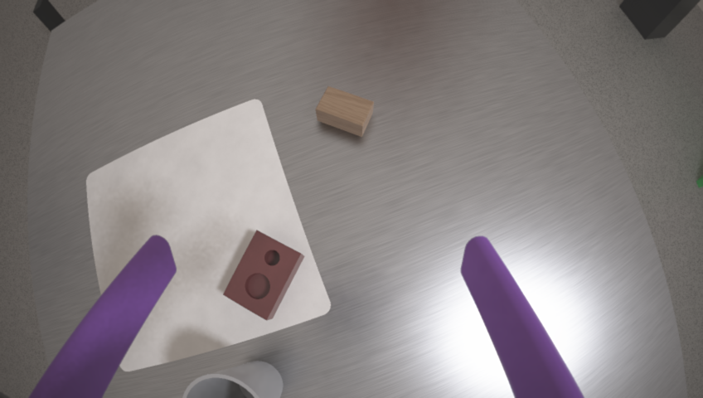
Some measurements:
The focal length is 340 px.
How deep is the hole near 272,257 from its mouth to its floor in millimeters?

16

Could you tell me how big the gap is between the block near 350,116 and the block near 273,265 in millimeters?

144

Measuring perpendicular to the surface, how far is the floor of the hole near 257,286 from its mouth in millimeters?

10

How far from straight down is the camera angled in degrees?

16

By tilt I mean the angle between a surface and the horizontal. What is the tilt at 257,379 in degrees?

84

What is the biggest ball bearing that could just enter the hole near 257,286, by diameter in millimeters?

25

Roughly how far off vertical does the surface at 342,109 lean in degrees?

90

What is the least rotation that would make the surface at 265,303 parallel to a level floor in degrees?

0

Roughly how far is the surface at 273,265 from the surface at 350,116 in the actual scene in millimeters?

174

